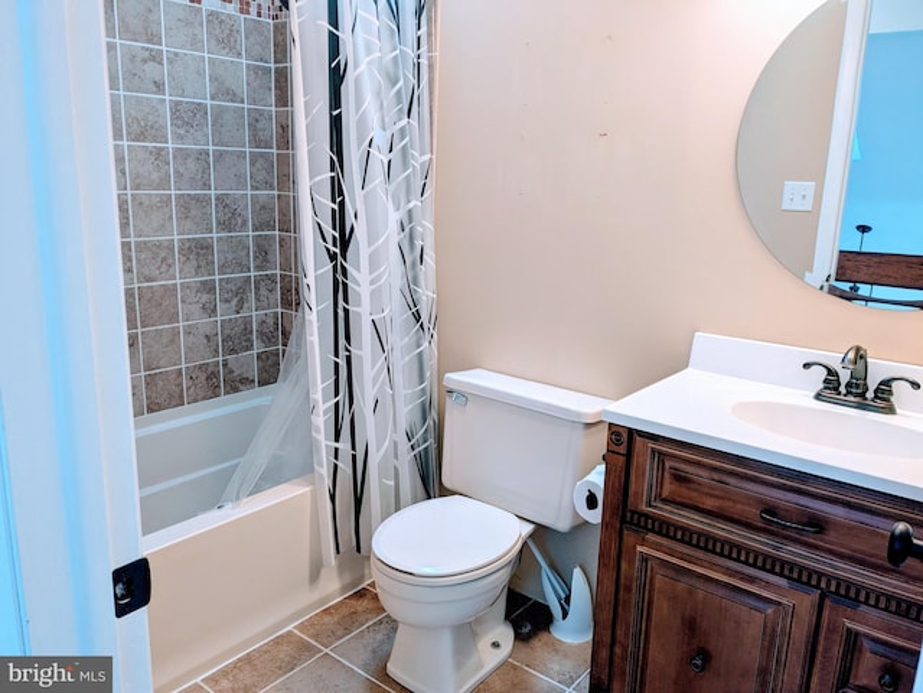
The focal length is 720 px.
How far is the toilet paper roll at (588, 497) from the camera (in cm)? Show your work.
Edge pixels: (598, 464), (594, 524)
Actual span ≈ 15.8 cm
Apparent span = √((598 - 594)² + (524 - 464)²) = 60 px
Distance = focal length · actual span / apparent span = 720 · 15.8 / 60 = 189.6 cm
